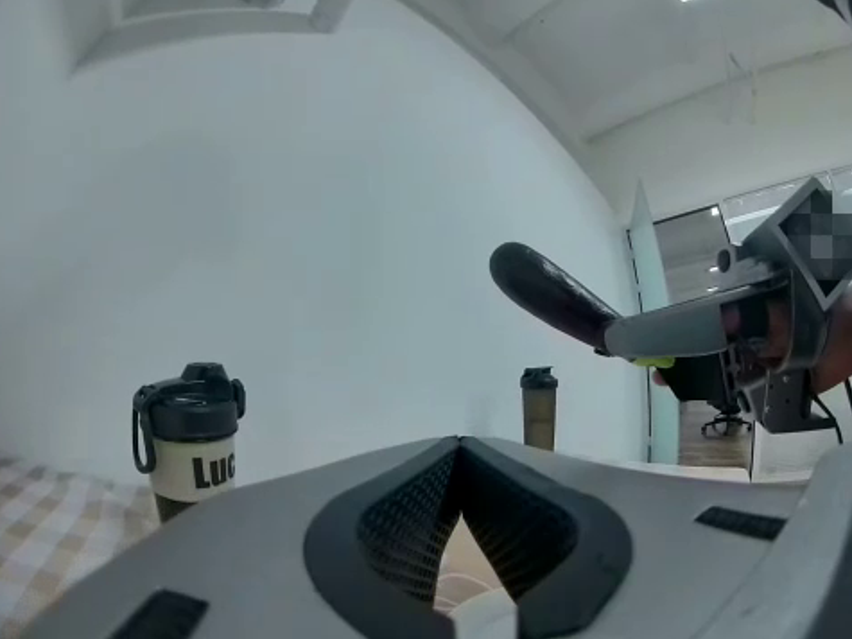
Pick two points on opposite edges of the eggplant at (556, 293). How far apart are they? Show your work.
Real size ≈ 3.8 cm
Opposite edges: (540, 318), (568, 275)
Size in the image = sqrt((568 - 540)^2 + (318 - 275)^2) = 51 px
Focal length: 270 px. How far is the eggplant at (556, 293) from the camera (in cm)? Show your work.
Distance from the camera = focal length * real size / size in the image = 270 * 3.8 / 51 = 20.1 cm
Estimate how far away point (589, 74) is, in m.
1.827
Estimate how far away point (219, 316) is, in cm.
34.7
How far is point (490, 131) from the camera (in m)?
0.986
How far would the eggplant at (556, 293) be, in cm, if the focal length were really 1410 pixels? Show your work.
Distance from the camera = focal length * real size / size in the image = 1410 * 3.8 / 51 = 105.1 cm
